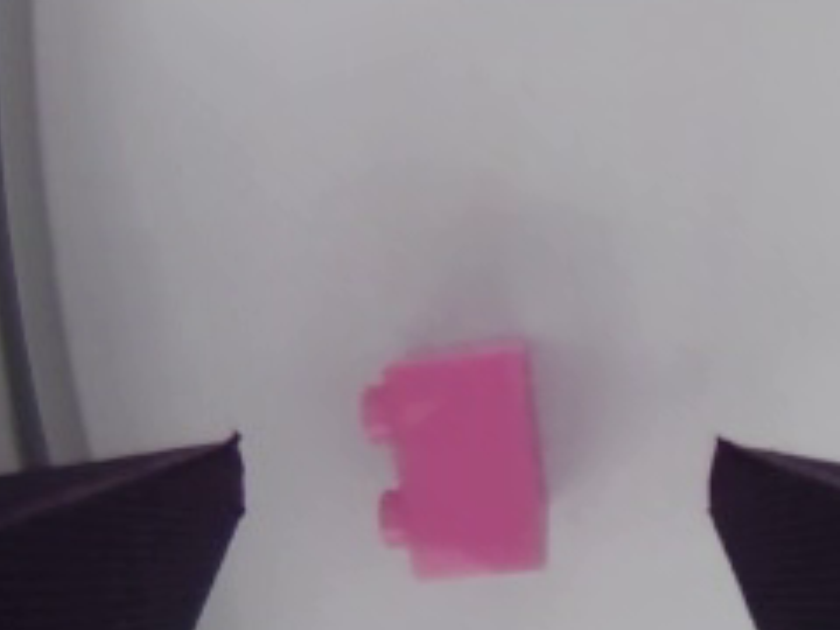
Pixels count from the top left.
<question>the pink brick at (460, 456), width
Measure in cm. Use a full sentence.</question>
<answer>The pink brick at (460, 456) measures 2.0 cm across.</answer>
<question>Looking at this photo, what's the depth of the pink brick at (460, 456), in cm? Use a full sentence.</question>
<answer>The pink brick at (460, 456) appears at a camera distance of 10.7 cm.</answer>
